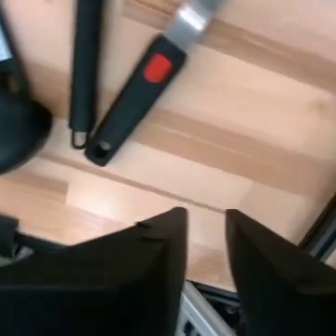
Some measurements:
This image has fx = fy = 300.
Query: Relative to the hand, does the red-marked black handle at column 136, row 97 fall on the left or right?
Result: left
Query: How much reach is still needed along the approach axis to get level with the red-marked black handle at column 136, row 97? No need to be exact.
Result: 5 in
